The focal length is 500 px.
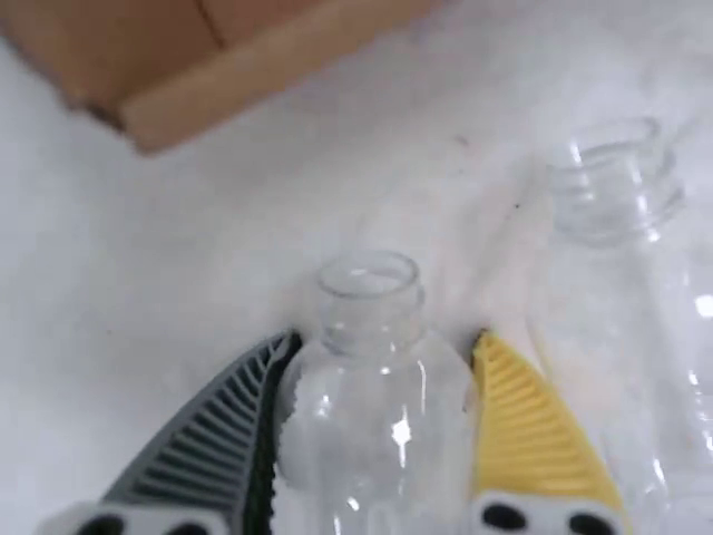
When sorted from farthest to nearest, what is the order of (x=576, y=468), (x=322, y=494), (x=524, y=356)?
(x=524, y=356), (x=322, y=494), (x=576, y=468)

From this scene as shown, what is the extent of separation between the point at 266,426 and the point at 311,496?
0.021 metres

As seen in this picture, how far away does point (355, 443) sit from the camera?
0.403ft

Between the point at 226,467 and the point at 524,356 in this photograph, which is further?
the point at 524,356

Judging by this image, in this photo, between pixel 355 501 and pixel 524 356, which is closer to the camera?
pixel 355 501

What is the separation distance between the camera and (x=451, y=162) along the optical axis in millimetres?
132

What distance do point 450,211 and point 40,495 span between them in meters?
0.162

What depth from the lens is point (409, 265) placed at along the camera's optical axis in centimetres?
14.1

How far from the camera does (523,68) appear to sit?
0.406ft

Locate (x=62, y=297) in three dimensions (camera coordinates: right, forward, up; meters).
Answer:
(-0.082, 0.140, -0.008)

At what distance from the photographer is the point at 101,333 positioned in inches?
5.71

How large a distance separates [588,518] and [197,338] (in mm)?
107

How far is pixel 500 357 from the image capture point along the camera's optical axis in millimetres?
140

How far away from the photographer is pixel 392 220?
0.137 metres

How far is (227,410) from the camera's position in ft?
0.395

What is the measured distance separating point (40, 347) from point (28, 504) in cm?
6.2

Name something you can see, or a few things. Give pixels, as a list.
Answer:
- clear open-necked bottle (368, 390)

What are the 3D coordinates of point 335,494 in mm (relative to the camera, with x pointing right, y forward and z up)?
(-5, 123, -55)
